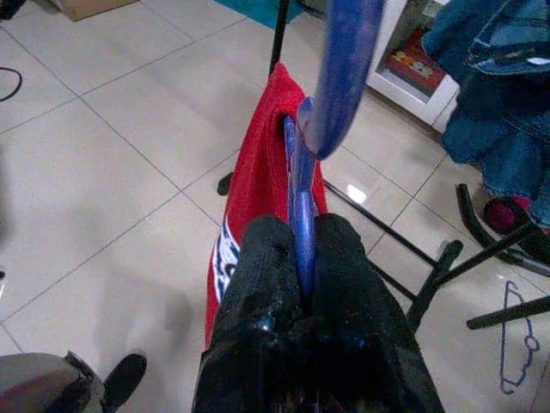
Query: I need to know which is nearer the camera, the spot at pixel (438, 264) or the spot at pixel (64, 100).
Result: the spot at pixel (438, 264)
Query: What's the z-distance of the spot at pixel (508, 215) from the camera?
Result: 103 centimeters
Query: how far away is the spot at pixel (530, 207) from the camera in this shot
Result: 49 centimeters
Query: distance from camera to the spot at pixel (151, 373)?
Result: 76 centimeters
